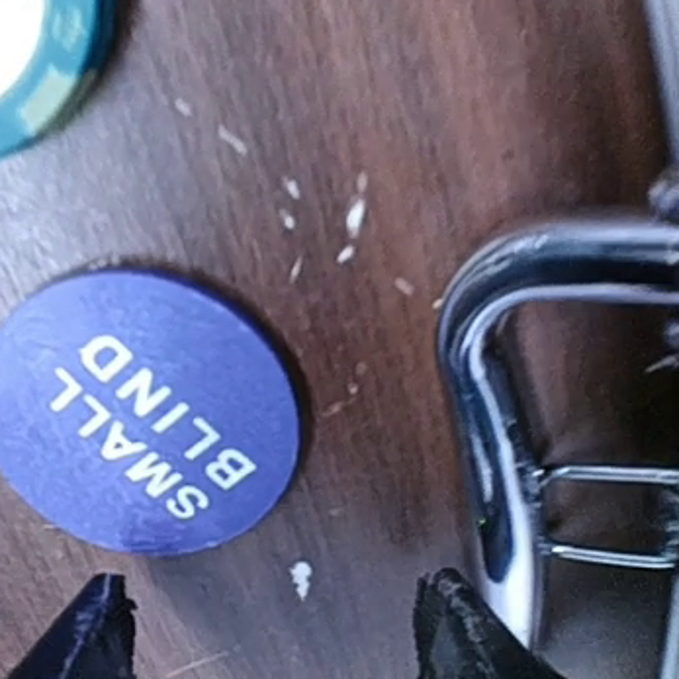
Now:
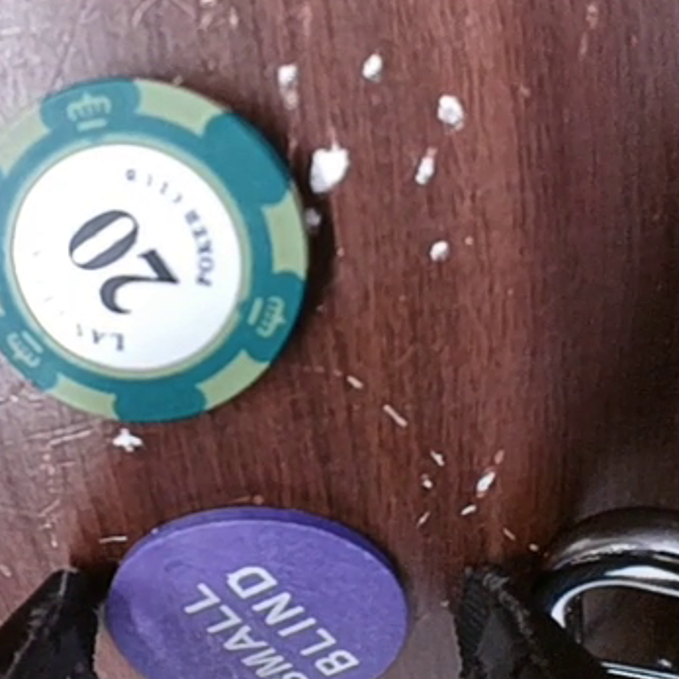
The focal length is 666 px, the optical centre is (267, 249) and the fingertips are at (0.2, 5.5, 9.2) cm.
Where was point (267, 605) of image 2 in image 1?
[130, 389]
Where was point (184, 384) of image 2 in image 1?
[8, 114]
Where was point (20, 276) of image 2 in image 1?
out of view
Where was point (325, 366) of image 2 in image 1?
[151, 94]
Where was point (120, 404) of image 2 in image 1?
out of view
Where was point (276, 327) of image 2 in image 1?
[77, 38]
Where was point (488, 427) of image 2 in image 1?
[338, 145]
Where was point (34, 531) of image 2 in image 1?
out of view
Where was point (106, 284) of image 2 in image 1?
out of view
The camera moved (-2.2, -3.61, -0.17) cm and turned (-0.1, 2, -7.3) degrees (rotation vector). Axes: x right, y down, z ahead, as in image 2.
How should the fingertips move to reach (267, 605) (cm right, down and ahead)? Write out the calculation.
Match in image 1: (130, 389)
Lens distortion: too large to triangulate
Estimated depth ≈ 8.8 cm
Right of the camera ≈ 0.0 cm
Down from the camera ≈ 5.2 cm
Offset = (right, down, depth) - fingertips = (0.0, 5.2, 8.8) - (0.2, 5.5, 9.2) = (-0.2, -0.3, -0.4) cm
Is that point where the fingertips would close? yes
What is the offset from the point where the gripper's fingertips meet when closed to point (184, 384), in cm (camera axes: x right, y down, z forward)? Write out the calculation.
Match in image 1: (8, 114)
Lens distortion: significant, but it mostly cancels in the depth
Without the rotation = (8, 114) rotated by (0.1, -2, 7.3) degrees = (1, 77)
Shift in y = 77 - 384 = -307 px
Pixels from centre = 77 - 249 = -172 px
Depth = (focal length · move down - pixels from centre · move ahead) / shift = (666 · (-3.61) - (-172) · (-0.17)) / (-307) = (-2404.26 - 29.24) / (-307) = -2433.5 / (-307) = 7.9 cm
Right of the camera = (x - centre x) · depth / focal length = (184 - 267) · 7.9 / 666 = -1.0 cm
Down from the camera = (y - centre y) · depth / focal length = (384 - 249) · 7.9 / 666 = 1.6 cm
Offset = (right, down, depth) - fingertips = (-1.0, 1.6, 7.9) - (0.2, 5.5, 9.2) = (-1.2, -3.9, -1.3) cm
Is that point where the fingertips would close? no
